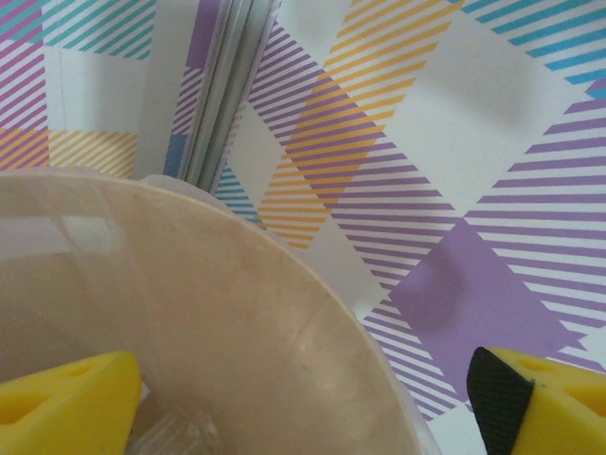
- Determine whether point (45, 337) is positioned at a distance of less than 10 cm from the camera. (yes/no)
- no
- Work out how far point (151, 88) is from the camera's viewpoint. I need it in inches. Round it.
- 16 in
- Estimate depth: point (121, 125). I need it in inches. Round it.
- 16 in
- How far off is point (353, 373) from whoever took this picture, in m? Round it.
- 0.19 m
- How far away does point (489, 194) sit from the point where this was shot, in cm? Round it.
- 22 cm
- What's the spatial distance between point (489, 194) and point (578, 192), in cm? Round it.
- 4 cm
